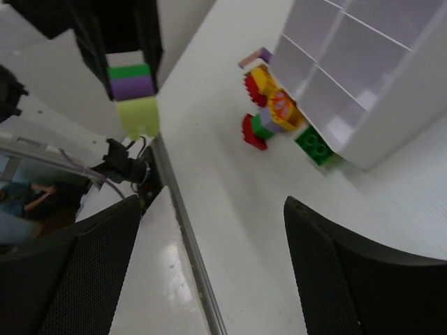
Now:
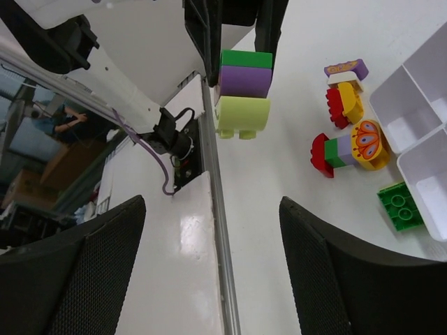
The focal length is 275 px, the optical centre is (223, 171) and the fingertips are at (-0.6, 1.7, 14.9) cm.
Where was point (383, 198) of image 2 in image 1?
[301, 143]
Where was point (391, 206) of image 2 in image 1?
[309, 148]
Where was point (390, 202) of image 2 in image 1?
[306, 144]
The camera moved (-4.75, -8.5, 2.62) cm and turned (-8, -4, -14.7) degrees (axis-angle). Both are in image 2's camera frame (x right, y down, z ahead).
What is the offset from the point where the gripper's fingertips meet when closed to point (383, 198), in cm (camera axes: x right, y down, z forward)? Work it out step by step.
In image 1: (301, 143)
Lens distortion: small
Corrected for the turn = (301, 143) rotated by (8, 4, 14.7) degrees = (334, 127)
Disparity in y = 127 − 198 = -71 px
Pixels from centre = 127 − 171 = -44 px
Depth = (focal length × move down − pixels from centre × move ahead) ÷ disparity = (275 × (-8.5) − (-44) × 2.62) ÷ (-71) = (-2337.5 − (-115.28)) ÷ (-71) = -2222.22 ÷ (-71) = 31.3 cm
Right of the camera ≈ 18.4 cm
Down from the camera ≈ 3.1 cm
Offset = (right, down, depth) − fingertips = (18.4, 3.1, 31.3) − (-0.6, 1.7, 14.9) = (19.0, 1.4, 16.4) cm
Is that point where the fingertips would close? no
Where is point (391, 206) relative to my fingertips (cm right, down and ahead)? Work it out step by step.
In image 1: (309, 148)
Lens distortion: small
Corrected for the turn = (309, 148) rotated by (8, 4, 14.7) degrees = (340, 134)
Disparity in y = 134 − 206 = -72 px
Pixels from centre = 134 − 171 = -37 px
Depth = (focal length × move down − pixels from centre × move ahead) ÷ disparity = (275 × (-8.5) − (-37) × 2.62) ÷ (-72) = (-2337.5 − (-96.94)) ÷ (-72) = -2240.56 ÷ (-72) = 31.1 cm
Right of the camera ≈ 19.3 cm
Down from the camera ≈ 4.0 cm
Offset = (right, down, depth) − fingertips = (19.3, 4.0, 31.1) − (-0.6, 1.7, 14.9) = (19.9, 2.3, 16.2) cm
Is that point where the fingertips would close? no
